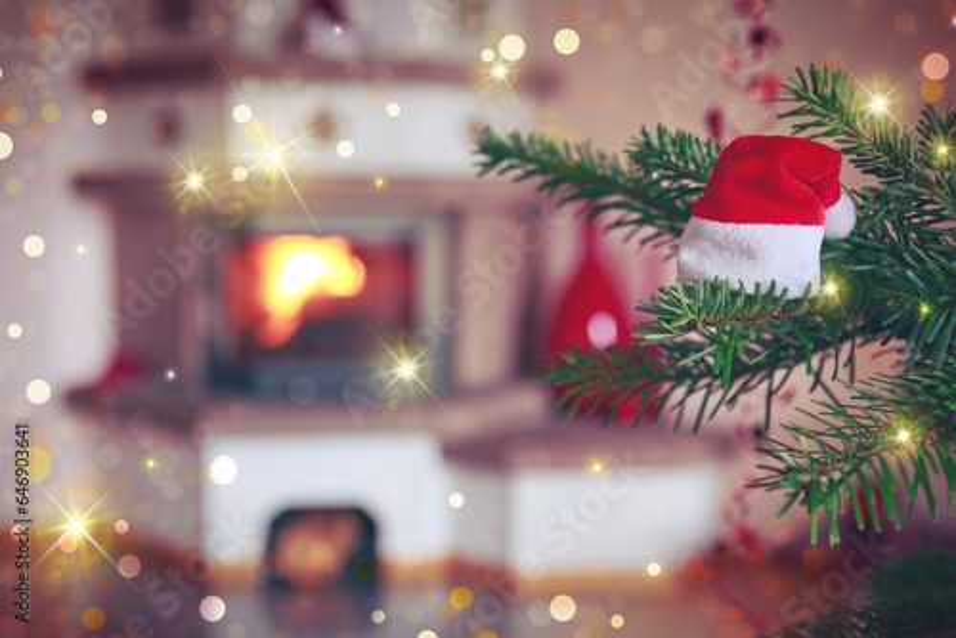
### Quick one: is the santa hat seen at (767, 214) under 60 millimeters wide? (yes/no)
No.

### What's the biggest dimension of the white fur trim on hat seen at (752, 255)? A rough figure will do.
69 millimeters.

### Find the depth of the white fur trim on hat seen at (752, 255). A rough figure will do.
672 millimeters.

